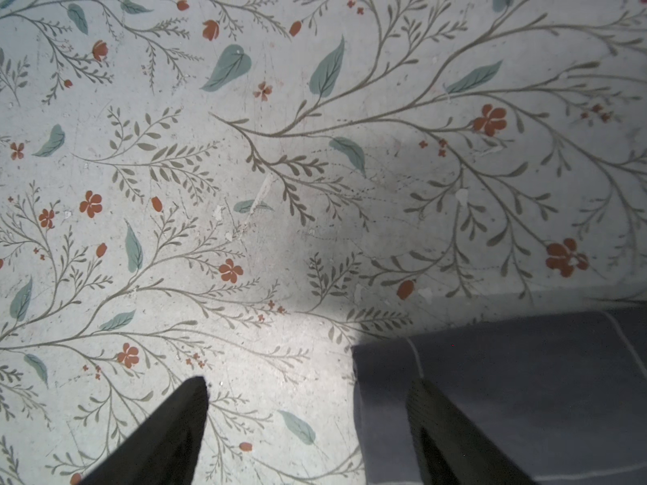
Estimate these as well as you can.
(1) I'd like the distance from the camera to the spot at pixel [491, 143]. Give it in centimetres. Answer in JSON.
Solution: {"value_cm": 14.8}
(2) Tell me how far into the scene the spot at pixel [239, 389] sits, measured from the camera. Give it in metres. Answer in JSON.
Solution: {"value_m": 0.166}
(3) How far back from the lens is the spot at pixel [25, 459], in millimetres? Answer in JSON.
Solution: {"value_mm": 184}
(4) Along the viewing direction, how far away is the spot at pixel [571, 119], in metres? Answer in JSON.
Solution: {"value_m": 0.144}
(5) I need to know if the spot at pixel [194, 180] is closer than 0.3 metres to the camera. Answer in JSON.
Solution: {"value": true}
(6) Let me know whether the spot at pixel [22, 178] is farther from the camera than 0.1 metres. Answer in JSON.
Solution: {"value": true}
